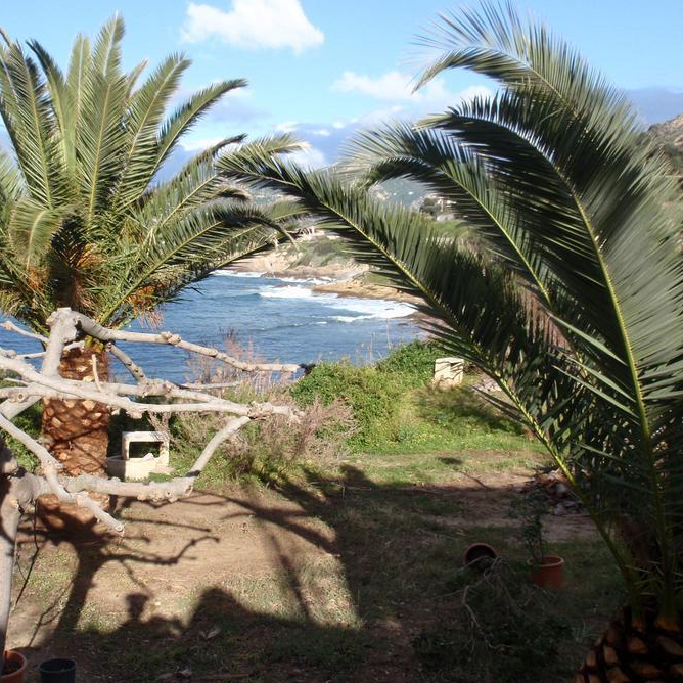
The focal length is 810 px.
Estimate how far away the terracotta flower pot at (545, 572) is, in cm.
741.0
